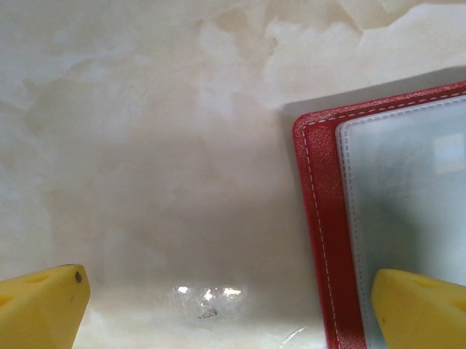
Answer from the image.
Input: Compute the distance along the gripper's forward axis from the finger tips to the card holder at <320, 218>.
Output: 1.0 cm
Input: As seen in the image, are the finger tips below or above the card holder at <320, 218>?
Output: below
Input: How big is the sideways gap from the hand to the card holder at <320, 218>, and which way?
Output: 3.0 cm to the right
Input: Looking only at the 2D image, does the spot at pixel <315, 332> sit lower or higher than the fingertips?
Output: lower
